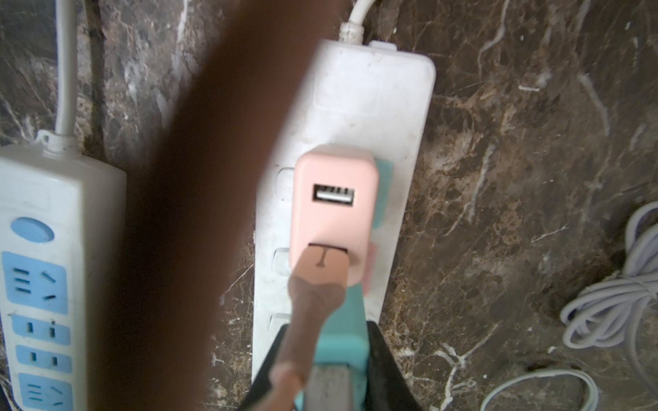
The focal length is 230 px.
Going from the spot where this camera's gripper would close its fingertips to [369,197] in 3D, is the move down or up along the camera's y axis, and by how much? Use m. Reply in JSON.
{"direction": "up", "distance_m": 0.052}

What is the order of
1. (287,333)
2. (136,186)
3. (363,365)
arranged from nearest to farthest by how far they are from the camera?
(287,333)
(363,365)
(136,186)

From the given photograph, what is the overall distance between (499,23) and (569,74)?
5.0 centimetres

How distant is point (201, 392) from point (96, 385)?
0.243 feet

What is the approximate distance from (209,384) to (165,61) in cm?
23.1

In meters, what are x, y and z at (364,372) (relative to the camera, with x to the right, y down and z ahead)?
(0.011, 0.049, 0.071)

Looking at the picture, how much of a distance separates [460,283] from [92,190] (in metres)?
0.237

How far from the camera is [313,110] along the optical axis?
104 mm

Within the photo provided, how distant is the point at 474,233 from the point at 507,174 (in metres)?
0.041

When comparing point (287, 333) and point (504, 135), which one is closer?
point (287, 333)

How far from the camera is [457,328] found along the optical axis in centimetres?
18.2

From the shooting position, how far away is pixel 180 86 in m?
0.128

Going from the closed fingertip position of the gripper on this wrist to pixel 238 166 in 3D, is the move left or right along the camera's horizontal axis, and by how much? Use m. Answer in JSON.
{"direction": "left", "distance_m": 0.055}

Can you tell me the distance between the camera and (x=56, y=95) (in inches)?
5.04

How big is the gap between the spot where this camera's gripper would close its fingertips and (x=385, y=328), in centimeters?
10.6

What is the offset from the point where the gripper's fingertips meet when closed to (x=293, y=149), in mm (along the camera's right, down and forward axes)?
(-16, -75, 16)

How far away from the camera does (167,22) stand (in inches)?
4.70

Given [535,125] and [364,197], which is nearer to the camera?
[364,197]

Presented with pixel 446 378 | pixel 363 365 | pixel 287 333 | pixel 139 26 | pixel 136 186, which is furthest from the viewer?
pixel 446 378

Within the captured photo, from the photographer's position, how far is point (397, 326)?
181 millimetres

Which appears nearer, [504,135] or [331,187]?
[331,187]

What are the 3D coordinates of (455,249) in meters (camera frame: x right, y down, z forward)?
(0.089, 0.031, 0.161)

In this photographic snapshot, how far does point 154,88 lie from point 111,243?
0.095m

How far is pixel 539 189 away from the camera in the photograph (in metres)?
0.149

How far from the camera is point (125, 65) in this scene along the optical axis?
0.125 m

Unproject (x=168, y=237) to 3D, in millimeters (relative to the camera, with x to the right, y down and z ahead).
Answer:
(-109, 22, 156)

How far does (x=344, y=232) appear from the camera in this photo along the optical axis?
7.1cm
